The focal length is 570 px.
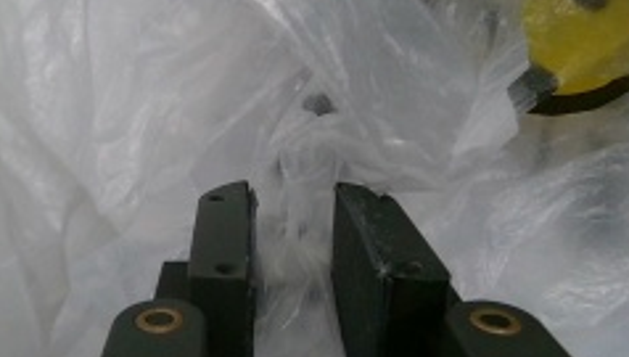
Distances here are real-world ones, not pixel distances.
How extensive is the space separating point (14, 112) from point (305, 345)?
0.086 m

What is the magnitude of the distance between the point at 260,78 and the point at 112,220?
0.044m

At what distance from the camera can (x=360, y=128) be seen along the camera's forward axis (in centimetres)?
11.6

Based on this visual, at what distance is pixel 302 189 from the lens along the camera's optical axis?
10.6 centimetres

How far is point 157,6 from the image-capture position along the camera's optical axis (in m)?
0.142

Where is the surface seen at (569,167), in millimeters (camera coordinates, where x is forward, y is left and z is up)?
(134, -55, 2)

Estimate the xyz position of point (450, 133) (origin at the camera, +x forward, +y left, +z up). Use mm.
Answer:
(126, -28, 9)

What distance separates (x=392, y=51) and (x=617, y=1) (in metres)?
0.062

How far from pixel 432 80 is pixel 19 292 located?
9.4 cm

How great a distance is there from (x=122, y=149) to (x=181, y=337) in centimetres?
6.5

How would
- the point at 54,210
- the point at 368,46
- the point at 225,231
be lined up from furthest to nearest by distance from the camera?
the point at 368,46 > the point at 54,210 > the point at 225,231

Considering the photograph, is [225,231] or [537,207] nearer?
[225,231]

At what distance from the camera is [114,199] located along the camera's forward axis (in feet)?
0.363

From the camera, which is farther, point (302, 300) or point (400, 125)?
point (400, 125)

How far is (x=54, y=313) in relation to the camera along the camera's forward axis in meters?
0.093

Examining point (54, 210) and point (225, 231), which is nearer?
point (225, 231)

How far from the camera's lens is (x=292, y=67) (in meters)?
0.124

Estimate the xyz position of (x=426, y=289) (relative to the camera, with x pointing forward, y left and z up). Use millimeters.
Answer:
(75, -14, -14)

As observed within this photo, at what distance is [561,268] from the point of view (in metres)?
0.117

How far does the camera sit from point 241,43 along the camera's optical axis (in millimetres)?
130

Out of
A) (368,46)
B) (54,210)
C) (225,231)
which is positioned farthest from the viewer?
(368,46)

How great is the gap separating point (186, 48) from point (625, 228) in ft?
0.333

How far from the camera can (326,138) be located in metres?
0.111
